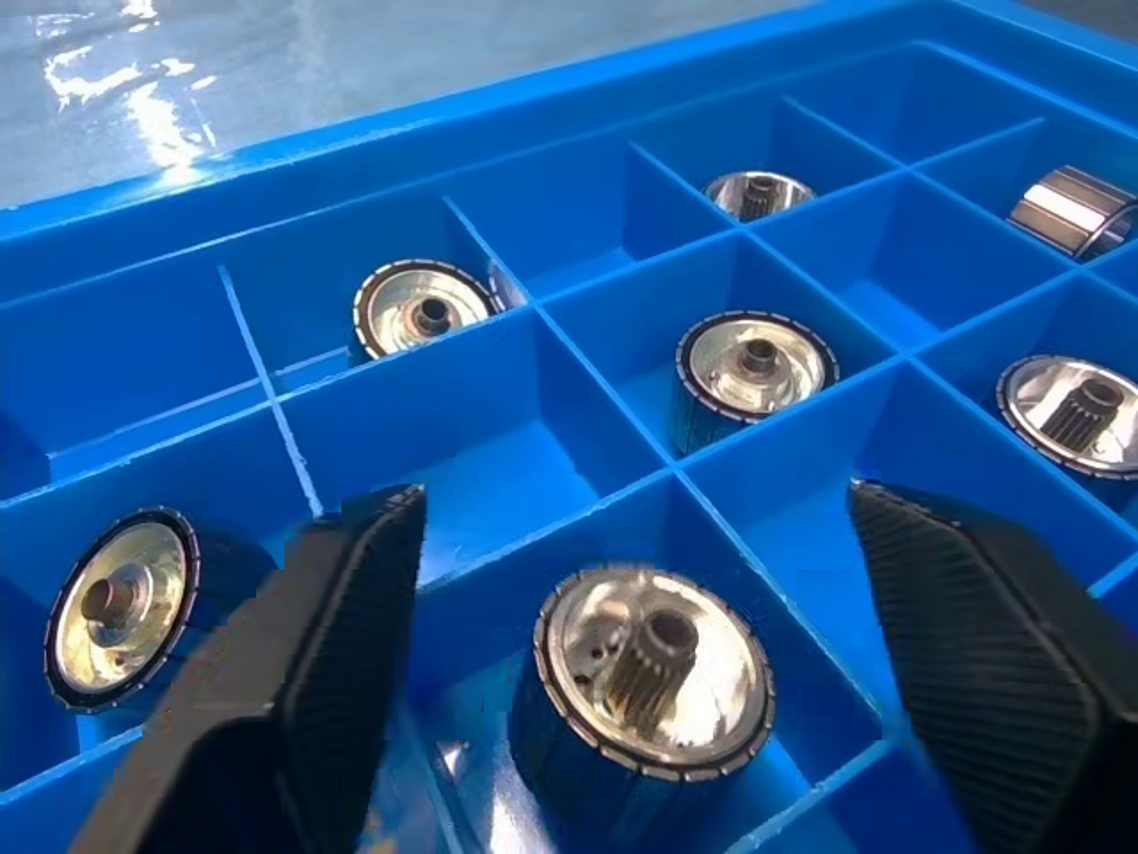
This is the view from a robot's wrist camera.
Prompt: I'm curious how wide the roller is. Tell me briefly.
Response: Best guess: 42 mm.

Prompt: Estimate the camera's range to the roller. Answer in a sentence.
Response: It's 99 mm away.

